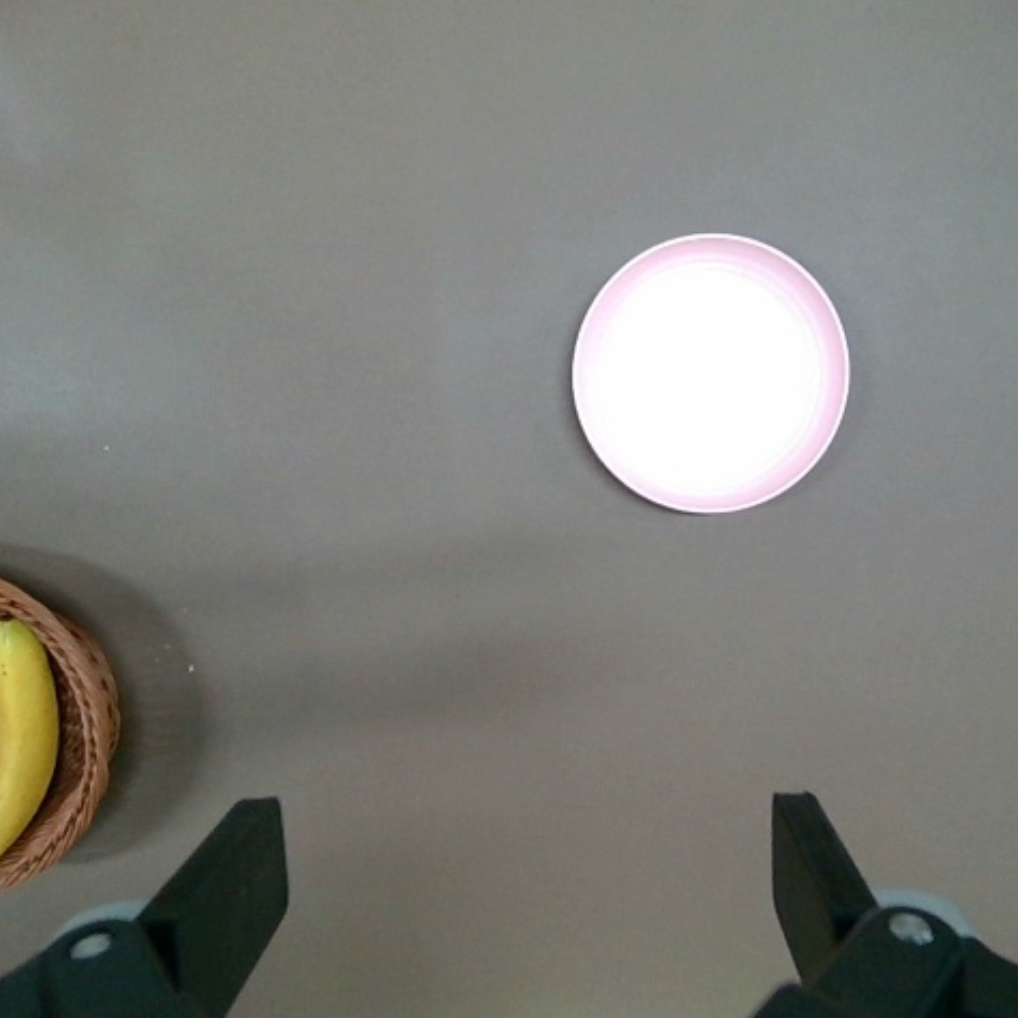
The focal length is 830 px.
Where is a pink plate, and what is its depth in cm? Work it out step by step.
Pixel: (710, 354)
Edges: (710, 234), (710, 511)
Span in pixels = 511 − 234 = 277 px
Real span ≈ 19.6 cm
Depth = focal length × real span / span in pixels = 830 × 19.6 / 277 = 58.7 cm
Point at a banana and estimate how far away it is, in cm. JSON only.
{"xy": [24, 708], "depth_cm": 58.3}
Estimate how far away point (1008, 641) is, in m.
0.63
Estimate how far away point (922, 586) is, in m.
0.63
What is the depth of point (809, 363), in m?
0.59
